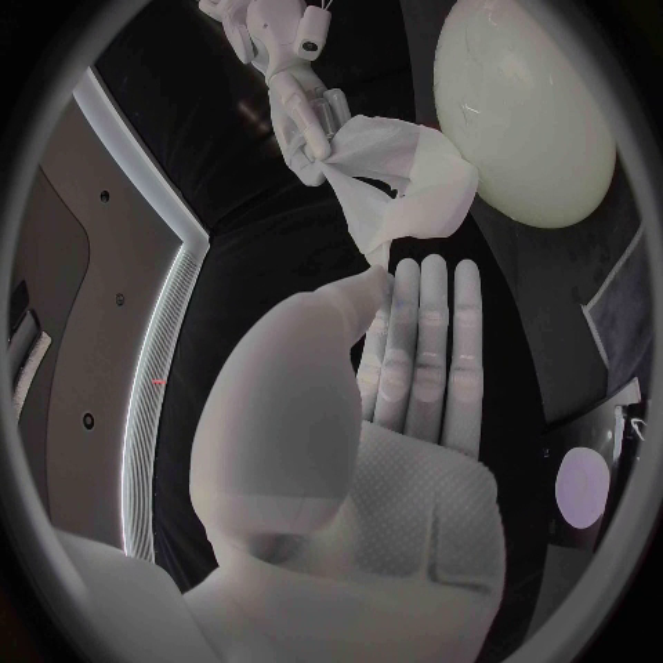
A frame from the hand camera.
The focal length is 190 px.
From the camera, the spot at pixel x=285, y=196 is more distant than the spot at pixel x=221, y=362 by 9.7 inches.
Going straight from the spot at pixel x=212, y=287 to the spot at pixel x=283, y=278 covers 24.9 inches.
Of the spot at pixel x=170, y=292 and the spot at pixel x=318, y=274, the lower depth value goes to the spot at pixel x=318, y=274.
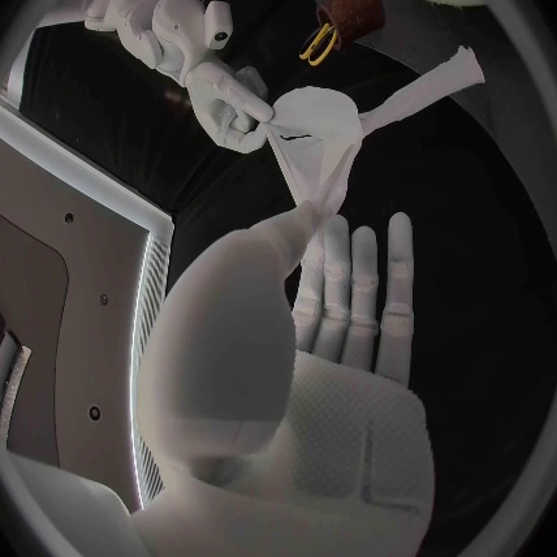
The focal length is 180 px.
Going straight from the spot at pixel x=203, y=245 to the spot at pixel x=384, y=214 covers 37.8 inches.
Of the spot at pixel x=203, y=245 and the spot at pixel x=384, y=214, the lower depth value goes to the spot at pixel x=384, y=214.
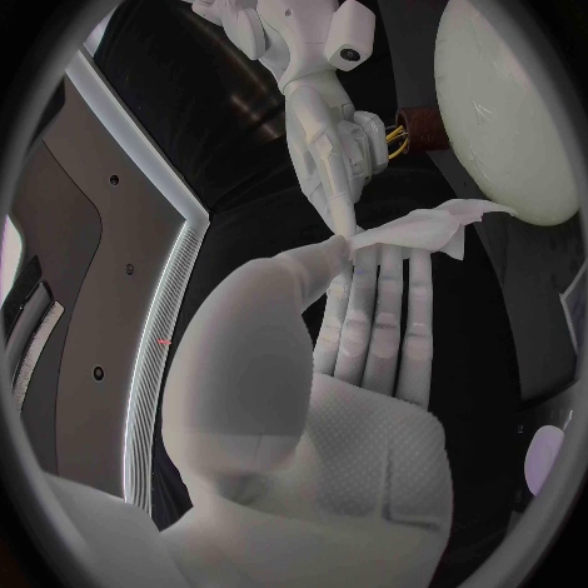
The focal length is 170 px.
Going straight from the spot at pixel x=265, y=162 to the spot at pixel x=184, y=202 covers 30.7 inches.
